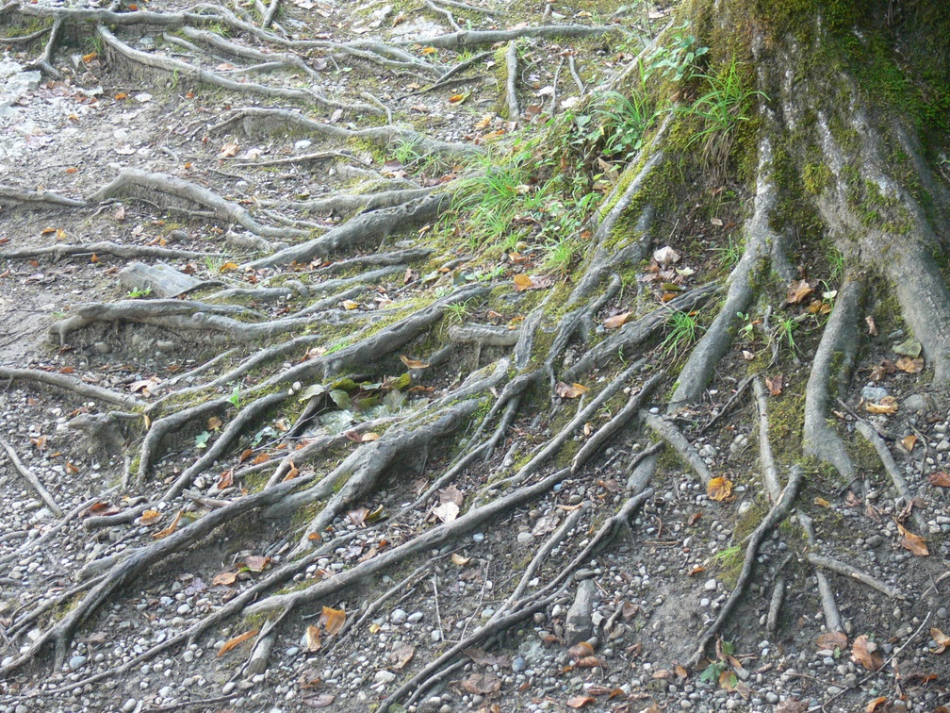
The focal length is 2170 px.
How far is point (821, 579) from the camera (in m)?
4.833
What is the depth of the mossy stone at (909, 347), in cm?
534.9
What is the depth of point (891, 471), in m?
5.031
